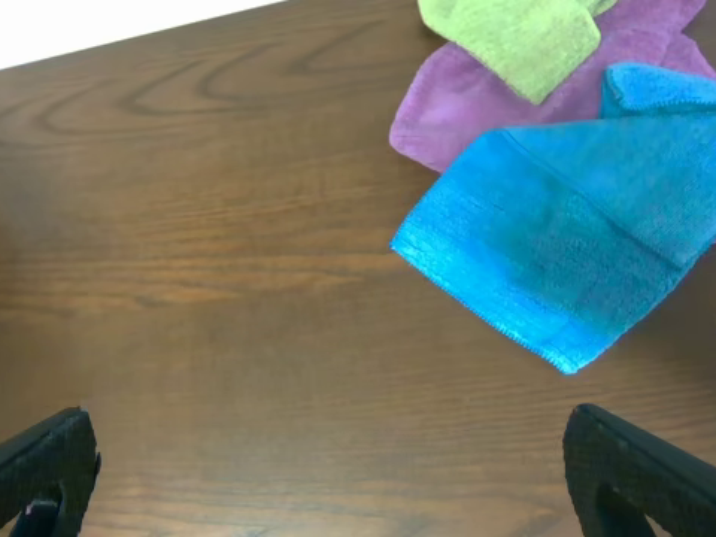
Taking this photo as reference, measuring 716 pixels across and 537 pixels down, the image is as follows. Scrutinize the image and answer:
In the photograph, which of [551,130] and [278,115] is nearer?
[551,130]

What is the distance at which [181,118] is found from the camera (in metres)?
0.497

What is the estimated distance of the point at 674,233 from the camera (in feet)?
1.159

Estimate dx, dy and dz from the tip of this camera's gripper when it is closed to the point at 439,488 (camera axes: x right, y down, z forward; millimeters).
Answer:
(63, 117, 242)

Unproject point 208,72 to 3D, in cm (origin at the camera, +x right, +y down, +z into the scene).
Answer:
(-16.4, -21.5, 51.6)

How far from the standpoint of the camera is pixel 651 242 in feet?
1.168

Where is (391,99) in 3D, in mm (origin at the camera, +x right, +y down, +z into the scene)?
(31, -162, 464)

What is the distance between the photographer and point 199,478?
361mm

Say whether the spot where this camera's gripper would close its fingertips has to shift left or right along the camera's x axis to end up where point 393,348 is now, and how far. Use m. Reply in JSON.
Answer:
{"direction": "right", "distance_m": 0.034}

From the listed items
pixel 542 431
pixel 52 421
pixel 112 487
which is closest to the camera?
pixel 52 421

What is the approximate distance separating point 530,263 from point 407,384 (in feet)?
0.423

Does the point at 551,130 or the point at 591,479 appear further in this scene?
the point at 551,130

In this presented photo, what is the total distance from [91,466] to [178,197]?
40.2 cm

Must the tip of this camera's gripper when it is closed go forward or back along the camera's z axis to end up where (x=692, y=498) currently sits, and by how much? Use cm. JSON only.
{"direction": "back", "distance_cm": 2.8}

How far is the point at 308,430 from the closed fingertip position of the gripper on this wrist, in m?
0.284

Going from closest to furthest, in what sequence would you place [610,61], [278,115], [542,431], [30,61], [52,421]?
[52,421], [542,431], [610,61], [278,115], [30,61]

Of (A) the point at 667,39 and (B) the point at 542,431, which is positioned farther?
(A) the point at 667,39

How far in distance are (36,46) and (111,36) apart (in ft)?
0.335

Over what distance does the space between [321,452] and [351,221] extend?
0.190m

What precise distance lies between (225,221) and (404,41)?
0.255 m

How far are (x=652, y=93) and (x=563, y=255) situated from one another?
0.141 m

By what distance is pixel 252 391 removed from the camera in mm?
379

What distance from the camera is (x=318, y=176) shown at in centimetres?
44.4

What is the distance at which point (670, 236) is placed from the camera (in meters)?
0.354

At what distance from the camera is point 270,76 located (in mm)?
499

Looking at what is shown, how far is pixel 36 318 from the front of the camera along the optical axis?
17.03 inches

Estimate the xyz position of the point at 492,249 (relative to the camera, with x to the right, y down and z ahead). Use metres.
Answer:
(0.104, -0.015, 0.384)
